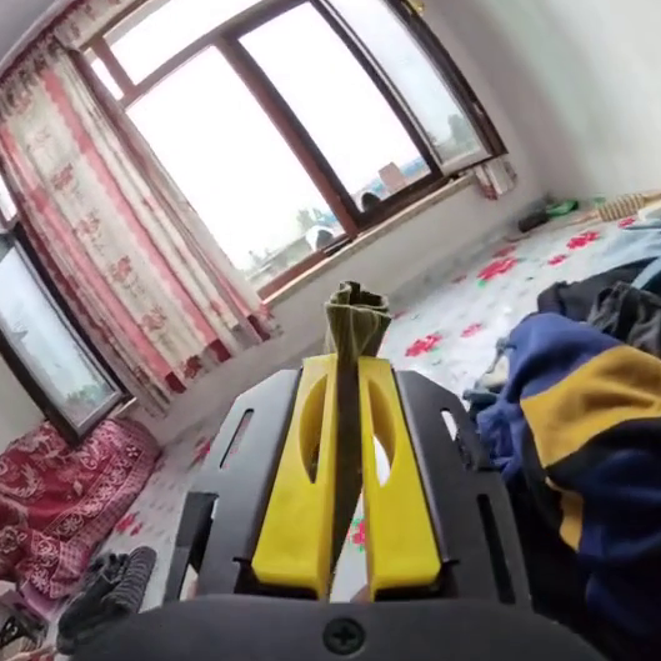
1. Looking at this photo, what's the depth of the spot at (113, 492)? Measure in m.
It's roughly 1.81 meters from the lens.
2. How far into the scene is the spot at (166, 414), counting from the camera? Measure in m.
Around 2.37 meters.
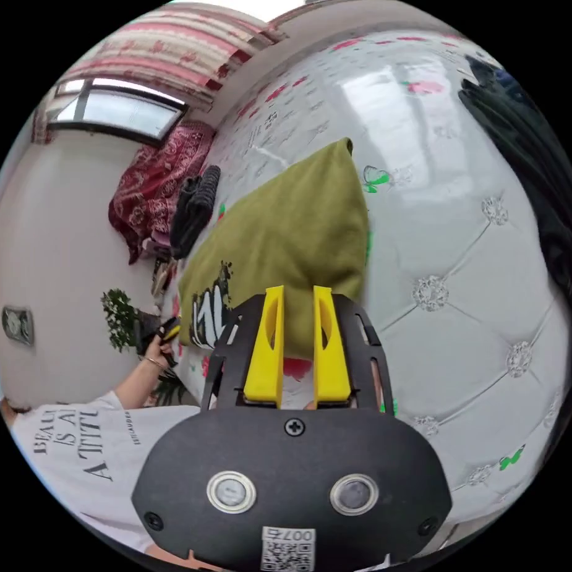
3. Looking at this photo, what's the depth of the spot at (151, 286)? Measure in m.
It's roughly 1.47 meters from the lens.
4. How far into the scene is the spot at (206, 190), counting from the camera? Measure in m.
Around 0.68 meters.
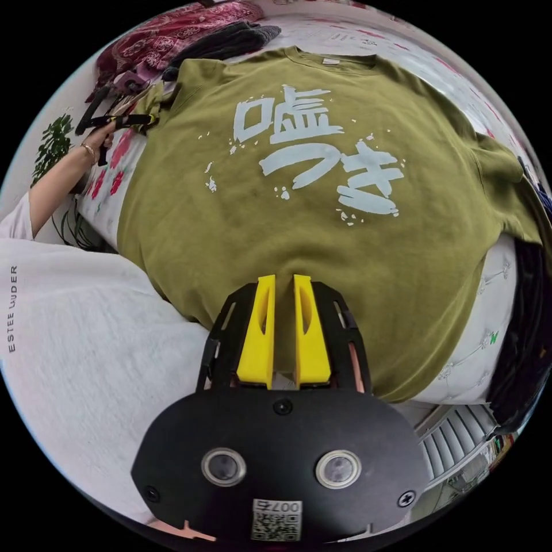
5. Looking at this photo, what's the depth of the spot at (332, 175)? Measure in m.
It's roughly 0.12 meters from the lens.
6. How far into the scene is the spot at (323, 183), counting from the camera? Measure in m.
Around 0.12 meters.
